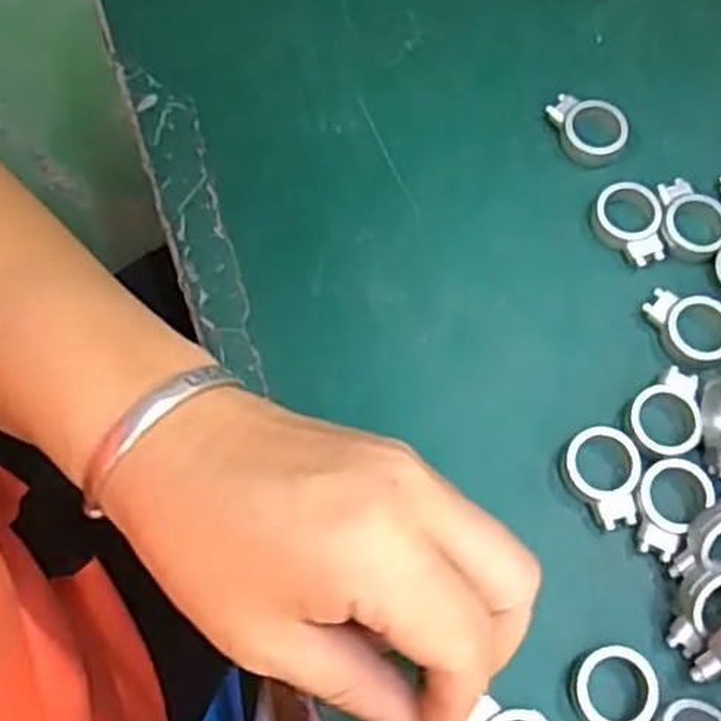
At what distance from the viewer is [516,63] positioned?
0.36 metres

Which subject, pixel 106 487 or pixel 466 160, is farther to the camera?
pixel 466 160

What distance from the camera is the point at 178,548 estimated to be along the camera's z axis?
8.56 inches

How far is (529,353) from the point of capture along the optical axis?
1.023 feet

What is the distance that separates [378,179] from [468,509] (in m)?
0.16

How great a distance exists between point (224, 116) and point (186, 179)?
3.2 centimetres

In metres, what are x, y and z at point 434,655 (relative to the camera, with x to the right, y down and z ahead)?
(0.019, 0.072, 0.210)

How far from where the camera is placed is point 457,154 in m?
0.34

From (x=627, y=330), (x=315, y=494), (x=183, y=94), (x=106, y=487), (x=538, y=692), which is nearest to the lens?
(x=315, y=494)

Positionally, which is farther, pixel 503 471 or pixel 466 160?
pixel 466 160

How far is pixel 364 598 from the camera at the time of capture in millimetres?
207

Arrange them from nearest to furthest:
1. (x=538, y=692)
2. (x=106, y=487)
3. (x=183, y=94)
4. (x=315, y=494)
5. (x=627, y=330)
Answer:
(x=315, y=494)
(x=106, y=487)
(x=538, y=692)
(x=627, y=330)
(x=183, y=94)

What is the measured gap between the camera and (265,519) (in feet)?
0.69

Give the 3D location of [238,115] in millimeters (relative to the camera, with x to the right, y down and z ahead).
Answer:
(-48, -99, 349)

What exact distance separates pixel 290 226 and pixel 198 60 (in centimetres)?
8.9

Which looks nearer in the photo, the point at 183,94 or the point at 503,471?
the point at 503,471

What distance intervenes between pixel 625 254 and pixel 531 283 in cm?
3.8

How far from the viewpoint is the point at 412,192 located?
1.091 ft

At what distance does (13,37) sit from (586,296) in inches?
49.70

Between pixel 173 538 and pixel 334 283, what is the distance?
13.1 cm

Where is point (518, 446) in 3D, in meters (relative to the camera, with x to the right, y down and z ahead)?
(0.056, 0.030, 0.297)

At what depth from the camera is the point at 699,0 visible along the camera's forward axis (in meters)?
0.36

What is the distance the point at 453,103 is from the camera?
0.35m
